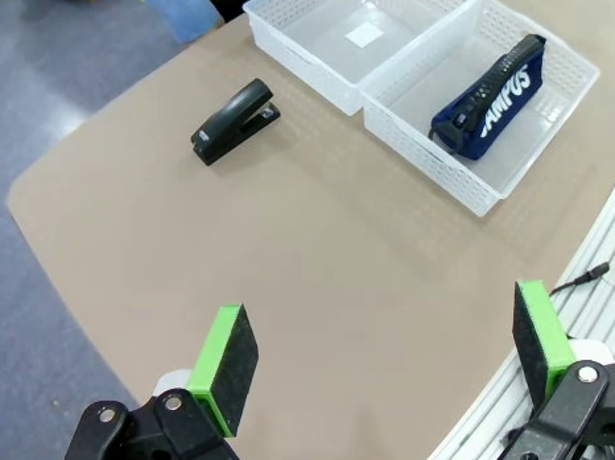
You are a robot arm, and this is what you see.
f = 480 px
Q1. Distance of the black stapler located at (248, 110) from the lens in centimetres? Number only.
A1. 56.5

Q2. Need the black stapler located at (248, 110)'s length. Measure in centimetres. Number only.
A2. 11.6

